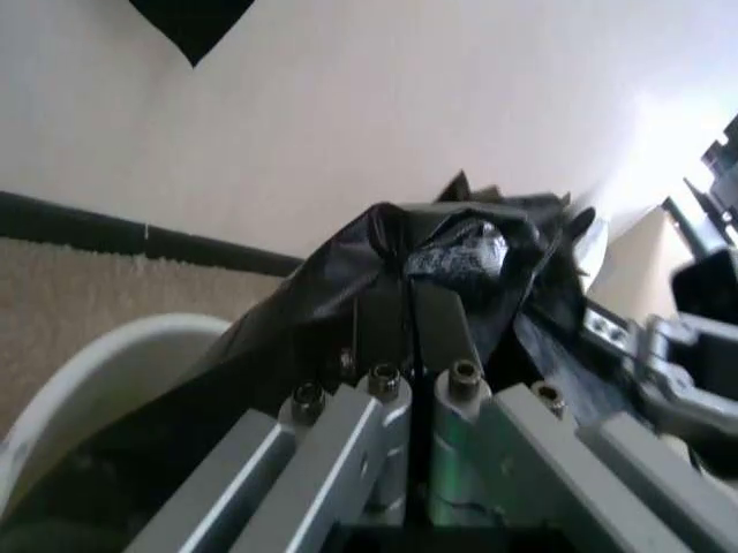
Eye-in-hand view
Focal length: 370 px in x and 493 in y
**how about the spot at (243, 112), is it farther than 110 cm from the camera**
No

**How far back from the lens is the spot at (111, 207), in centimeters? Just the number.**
50.5

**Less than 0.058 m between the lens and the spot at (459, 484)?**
No

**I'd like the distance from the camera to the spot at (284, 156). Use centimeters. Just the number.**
60.7

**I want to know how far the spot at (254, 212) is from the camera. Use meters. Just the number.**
0.672

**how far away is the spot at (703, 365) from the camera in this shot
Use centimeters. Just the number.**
21.2

